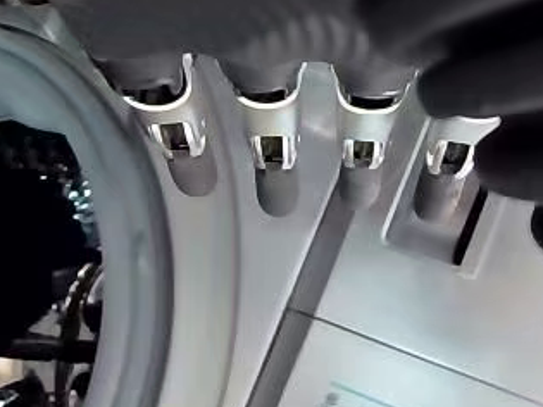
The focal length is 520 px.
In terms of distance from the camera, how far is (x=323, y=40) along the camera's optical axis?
0.086 m

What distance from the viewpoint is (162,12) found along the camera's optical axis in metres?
0.090

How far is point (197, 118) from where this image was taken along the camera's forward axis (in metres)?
0.152

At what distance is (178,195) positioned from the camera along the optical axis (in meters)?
0.237

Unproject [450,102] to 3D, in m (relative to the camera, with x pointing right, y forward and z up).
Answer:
(0.024, 0.068, 0.013)

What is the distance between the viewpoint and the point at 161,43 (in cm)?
9.7

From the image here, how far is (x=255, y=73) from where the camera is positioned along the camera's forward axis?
119mm

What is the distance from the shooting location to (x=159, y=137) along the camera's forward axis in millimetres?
161

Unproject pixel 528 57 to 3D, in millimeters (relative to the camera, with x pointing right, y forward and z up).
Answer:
(27, 54, 16)

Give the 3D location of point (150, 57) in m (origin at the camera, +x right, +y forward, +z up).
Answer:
(-0.022, 0.110, 0.027)

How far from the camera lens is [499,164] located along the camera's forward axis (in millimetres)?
65

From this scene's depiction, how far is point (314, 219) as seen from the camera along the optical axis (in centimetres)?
19.5
